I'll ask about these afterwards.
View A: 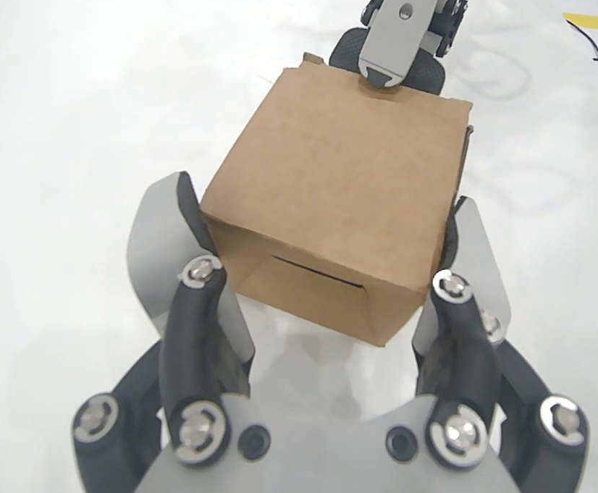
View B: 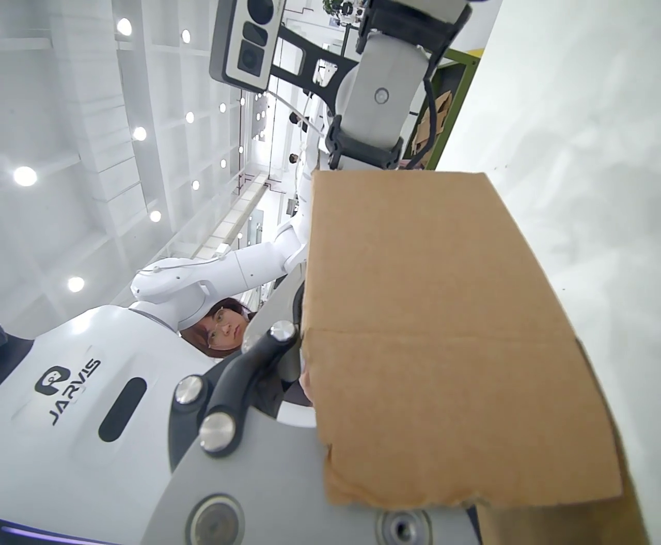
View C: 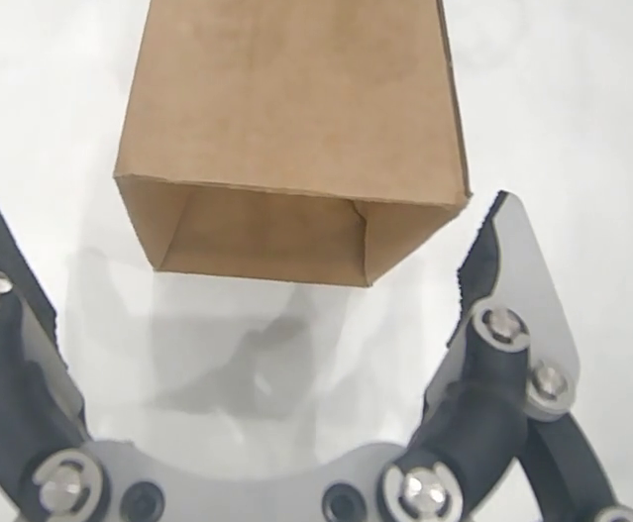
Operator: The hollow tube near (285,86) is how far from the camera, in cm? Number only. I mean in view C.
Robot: 10.7
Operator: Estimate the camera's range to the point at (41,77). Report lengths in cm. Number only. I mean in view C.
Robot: 18.5
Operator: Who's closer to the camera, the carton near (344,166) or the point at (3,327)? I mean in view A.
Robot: carton near (344,166)
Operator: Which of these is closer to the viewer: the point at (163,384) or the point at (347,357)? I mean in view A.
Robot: point at (163,384)
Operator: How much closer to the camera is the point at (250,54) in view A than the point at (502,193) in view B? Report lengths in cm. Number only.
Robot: 8.3
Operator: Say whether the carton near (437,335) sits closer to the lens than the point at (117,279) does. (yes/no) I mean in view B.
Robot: yes
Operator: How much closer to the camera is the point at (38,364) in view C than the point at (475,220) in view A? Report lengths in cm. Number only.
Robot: 3.3
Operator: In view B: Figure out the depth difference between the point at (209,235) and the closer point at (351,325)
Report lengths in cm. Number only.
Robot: 617.2
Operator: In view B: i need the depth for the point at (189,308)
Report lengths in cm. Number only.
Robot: 47.0
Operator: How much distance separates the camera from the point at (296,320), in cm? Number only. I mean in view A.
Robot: 18.1
